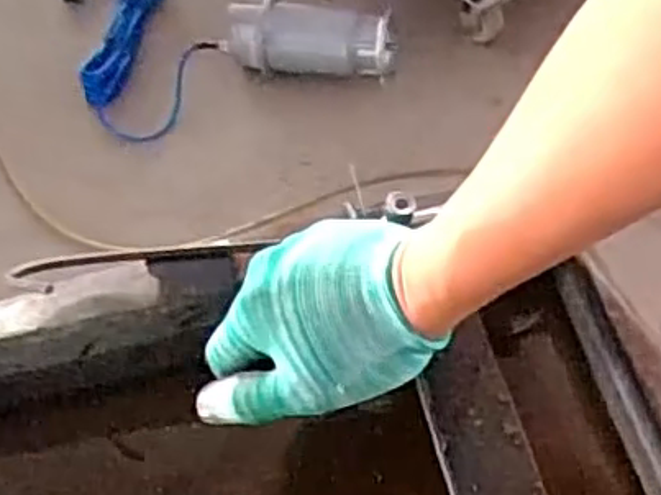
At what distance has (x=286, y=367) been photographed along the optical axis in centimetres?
44.7

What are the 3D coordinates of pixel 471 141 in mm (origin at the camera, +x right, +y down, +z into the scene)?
(264, -197, 1700)

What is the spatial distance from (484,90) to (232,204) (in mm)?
518

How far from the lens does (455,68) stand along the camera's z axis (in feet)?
5.79

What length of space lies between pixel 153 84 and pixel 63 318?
1.33 m

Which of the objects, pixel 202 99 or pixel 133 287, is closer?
pixel 133 287

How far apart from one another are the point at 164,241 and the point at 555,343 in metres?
1.07

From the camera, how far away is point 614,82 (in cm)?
31.5

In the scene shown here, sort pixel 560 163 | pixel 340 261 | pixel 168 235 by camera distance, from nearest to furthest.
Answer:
pixel 560 163
pixel 340 261
pixel 168 235

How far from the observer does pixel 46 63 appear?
189.9cm

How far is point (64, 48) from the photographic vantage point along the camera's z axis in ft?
6.28

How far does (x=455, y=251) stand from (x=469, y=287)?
23 mm

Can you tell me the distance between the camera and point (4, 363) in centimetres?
56.6

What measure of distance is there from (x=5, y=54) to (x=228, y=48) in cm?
47.0

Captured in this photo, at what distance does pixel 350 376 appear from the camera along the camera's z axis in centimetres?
44.4

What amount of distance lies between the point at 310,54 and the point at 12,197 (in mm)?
595

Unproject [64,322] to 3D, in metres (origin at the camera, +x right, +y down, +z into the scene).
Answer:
(-0.152, 0.043, 0.554)

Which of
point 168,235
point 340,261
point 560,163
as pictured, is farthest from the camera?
point 168,235

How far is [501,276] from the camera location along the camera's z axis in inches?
15.83

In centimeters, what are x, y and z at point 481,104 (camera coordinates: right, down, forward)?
(28.7, -27.2, 172.6)

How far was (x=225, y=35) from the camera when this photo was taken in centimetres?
182.1

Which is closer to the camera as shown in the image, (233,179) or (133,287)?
(133,287)
